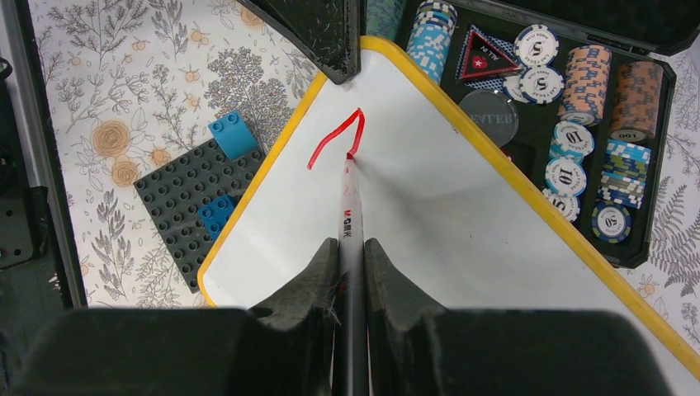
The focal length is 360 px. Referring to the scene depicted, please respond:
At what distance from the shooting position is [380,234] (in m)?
0.19

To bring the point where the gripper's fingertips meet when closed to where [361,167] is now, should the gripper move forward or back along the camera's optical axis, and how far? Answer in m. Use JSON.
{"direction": "forward", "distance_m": 0.030}

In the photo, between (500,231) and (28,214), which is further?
(28,214)

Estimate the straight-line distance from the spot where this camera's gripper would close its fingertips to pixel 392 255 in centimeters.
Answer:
4.7

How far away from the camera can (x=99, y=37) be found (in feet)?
1.26

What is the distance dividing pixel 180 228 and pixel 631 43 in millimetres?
481

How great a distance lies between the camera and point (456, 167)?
154 mm

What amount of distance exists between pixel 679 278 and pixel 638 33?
258 millimetres

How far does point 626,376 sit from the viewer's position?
0.098 feet

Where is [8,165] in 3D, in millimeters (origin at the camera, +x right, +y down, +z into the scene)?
(-343, -37, 352)

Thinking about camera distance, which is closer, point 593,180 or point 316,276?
point 316,276

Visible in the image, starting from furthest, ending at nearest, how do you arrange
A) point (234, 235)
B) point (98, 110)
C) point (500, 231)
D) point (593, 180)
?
point (98, 110), point (593, 180), point (234, 235), point (500, 231)

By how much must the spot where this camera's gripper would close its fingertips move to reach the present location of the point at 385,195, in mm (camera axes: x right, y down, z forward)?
(17, -21, 29)

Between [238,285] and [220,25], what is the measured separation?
0.29 m

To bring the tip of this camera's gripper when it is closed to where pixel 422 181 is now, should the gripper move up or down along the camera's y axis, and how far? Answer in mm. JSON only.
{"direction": "up", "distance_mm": 28}

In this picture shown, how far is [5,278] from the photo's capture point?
346 mm

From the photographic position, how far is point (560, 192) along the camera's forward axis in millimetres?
326

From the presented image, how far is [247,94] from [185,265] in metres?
0.19

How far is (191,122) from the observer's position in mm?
376

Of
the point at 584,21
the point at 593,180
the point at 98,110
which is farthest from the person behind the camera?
the point at 98,110

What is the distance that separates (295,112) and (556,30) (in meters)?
0.31

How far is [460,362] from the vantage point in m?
0.03

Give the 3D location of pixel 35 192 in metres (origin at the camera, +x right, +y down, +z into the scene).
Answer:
(-0.323, -0.010, 0.359)

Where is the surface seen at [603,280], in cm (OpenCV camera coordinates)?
(9.9, 3.1, 14.0)

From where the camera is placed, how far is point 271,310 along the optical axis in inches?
2.96

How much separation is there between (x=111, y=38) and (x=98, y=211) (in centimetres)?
19.1

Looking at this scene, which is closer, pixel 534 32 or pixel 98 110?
pixel 534 32
